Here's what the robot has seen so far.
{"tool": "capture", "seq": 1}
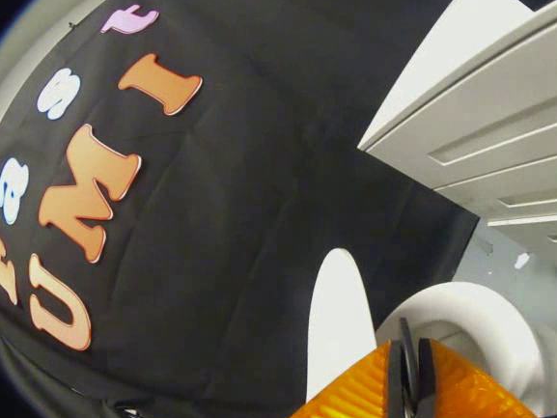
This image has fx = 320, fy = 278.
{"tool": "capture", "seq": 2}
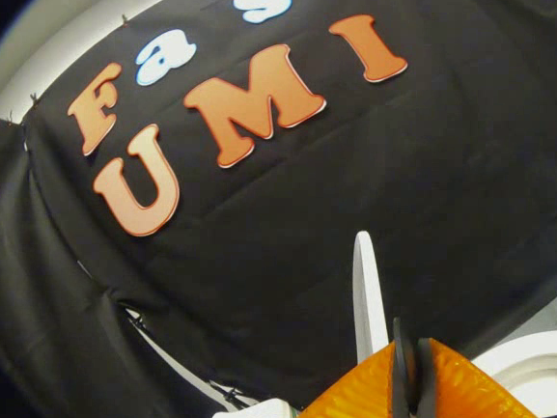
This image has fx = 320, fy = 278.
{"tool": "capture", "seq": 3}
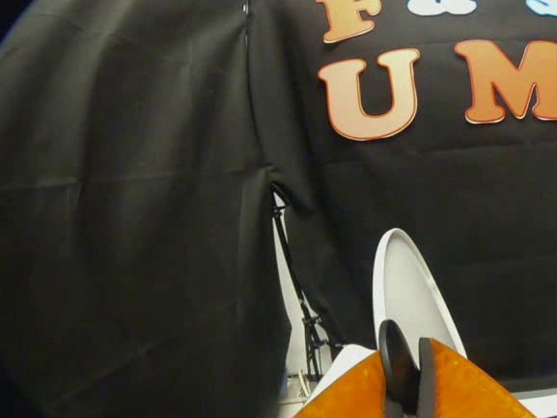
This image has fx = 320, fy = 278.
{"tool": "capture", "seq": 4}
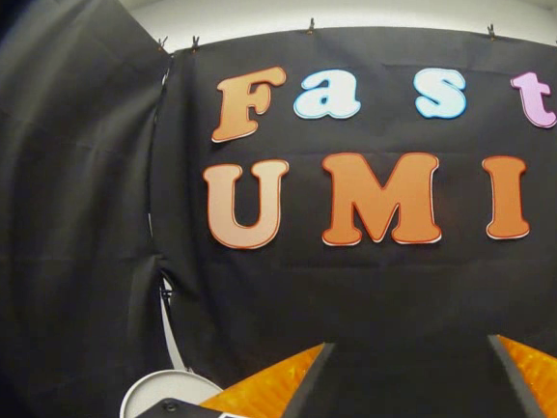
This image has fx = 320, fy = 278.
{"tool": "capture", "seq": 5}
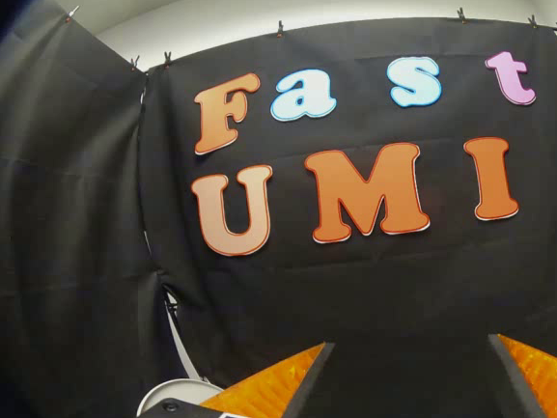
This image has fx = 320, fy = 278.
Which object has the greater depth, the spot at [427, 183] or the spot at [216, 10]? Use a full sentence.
Of the spot at [427, 183] and the spot at [216, 10], the one with the larger depth is the spot at [216, 10].
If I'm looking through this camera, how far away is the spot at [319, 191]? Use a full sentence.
The camera is separated from the spot at [319, 191] by 1100 mm.
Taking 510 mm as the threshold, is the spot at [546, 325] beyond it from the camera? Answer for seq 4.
Yes
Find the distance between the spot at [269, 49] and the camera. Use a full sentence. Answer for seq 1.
The spot at [269, 49] appears at a camera distance of 1093 mm.
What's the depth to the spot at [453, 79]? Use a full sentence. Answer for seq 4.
The camera sees the spot at [453, 79] at a depth of 1032 mm.
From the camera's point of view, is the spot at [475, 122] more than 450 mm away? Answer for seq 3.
Yes
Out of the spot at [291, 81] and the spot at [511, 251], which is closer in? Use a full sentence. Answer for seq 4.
From the camera's viewpoint, the closer of the spot at [291, 81] and the spot at [511, 251] is the spot at [511, 251].
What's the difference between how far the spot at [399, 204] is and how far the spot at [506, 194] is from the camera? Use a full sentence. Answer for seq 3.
Along the optical axis, the spot at [399, 204] is offset behind the spot at [506, 194] by 203 mm.
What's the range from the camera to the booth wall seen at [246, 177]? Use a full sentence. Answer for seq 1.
The depth at the booth wall seen at [246, 177] is 1082 mm.
